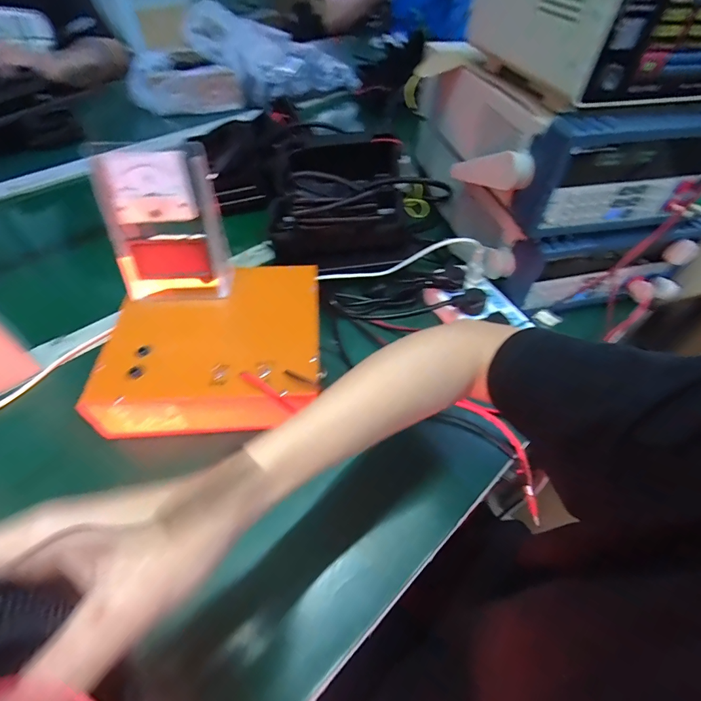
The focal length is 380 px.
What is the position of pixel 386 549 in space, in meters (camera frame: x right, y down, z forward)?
(0.030, 0.165, 0.314)

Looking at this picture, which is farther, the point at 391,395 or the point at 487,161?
the point at 487,161

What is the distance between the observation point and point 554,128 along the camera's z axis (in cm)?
32.7

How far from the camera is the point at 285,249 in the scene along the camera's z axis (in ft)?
1.571

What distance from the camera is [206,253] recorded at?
1.231 ft

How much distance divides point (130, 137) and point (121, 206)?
751mm

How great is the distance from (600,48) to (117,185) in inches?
15.74

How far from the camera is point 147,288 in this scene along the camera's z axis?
38.6cm

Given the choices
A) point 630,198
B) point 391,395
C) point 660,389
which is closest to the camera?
point 660,389

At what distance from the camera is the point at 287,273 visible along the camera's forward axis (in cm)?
42.7

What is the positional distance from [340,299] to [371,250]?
0.071 metres

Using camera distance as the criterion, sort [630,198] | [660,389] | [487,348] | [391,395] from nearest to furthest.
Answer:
[660,389], [391,395], [487,348], [630,198]

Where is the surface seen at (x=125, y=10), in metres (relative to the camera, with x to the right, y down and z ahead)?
(-1.072, -1.621, 1.806)

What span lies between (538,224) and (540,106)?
0.106 meters

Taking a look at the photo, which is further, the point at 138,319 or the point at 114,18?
the point at 114,18

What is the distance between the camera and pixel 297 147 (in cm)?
55.1

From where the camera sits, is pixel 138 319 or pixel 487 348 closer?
pixel 487 348

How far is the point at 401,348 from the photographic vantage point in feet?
0.849

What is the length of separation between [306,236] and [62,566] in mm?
400

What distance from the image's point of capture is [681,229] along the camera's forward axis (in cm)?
41.4

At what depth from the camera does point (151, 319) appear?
0.384 meters

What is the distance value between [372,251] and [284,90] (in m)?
0.646

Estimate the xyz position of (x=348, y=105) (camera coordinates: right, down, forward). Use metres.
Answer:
(-0.004, -0.654, 1.011)
